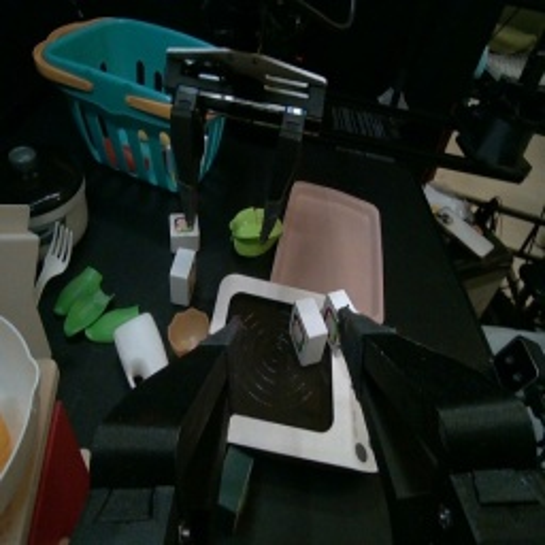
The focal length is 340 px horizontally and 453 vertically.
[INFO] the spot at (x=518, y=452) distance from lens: 0.07 metres
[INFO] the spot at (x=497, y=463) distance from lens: 0.07 metres
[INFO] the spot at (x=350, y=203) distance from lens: 0.57 metres
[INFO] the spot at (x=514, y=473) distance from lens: 0.07 metres
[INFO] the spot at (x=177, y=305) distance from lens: 0.39 metres
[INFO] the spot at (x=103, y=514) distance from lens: 0.07 metres
